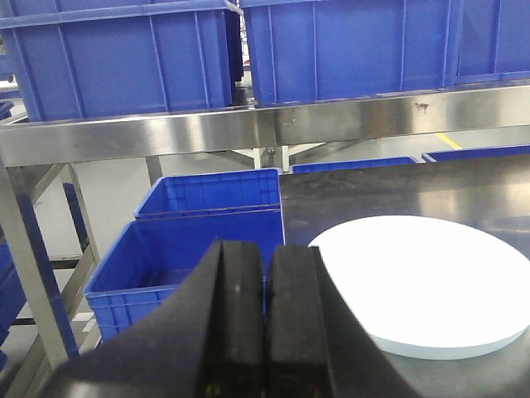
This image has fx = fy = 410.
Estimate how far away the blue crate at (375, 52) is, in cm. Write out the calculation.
True span ≈ 32.6 cm
Edges: (250, 52), (457, 52)
Span in the image = 457 − 250 = 207 px
Distance from the camera = focal length × true span / span in the image = 410 × 32.6 / 207 = 64.6 cm
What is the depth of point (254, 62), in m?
0.650
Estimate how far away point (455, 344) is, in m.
0.274
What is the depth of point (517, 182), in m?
0.520
